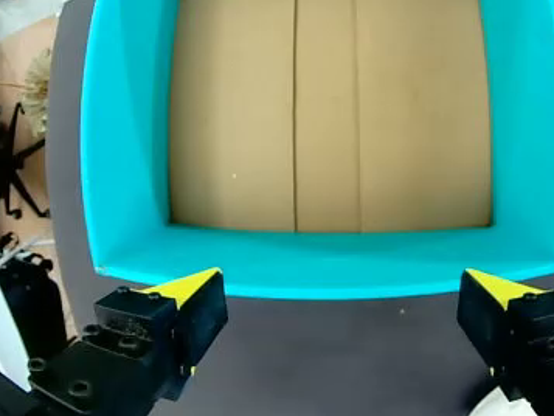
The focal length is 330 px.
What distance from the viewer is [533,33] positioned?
17.6cm

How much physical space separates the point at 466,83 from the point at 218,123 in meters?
0.270

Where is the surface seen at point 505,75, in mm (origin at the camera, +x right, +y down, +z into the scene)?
(216, -122, 239)

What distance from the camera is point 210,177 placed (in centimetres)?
35.1

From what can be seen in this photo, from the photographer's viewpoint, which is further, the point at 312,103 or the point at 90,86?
the point at 312,103

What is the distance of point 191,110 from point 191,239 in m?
0.138

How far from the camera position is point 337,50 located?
302mm

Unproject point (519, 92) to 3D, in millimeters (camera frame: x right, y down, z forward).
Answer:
(213, -97, 220)

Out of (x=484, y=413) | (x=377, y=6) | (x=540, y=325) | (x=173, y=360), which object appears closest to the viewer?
(x=540, y=325)

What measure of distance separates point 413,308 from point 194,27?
15.97 inches

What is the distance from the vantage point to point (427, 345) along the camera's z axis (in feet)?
1.139

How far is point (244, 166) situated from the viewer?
341 mm

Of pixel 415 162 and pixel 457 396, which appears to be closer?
pixel 415 162

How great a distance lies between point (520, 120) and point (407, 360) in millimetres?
306

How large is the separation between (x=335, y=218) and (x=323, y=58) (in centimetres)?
16.5

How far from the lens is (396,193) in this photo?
1.041 ft

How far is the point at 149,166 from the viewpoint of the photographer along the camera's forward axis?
1.067 ft

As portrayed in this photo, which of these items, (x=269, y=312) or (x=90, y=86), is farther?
(x=269, y=312)

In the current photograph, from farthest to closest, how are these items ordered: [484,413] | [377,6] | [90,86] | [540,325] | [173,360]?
[484,413] → [377,6] → [90,86] → [173,360] → [540,325]

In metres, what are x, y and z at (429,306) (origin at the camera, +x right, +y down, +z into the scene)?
(0.167, 0.120, 0.338)

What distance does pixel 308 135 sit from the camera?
32.4 centimetres

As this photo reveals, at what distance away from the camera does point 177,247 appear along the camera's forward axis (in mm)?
297

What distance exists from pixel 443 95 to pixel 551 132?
0.439ft
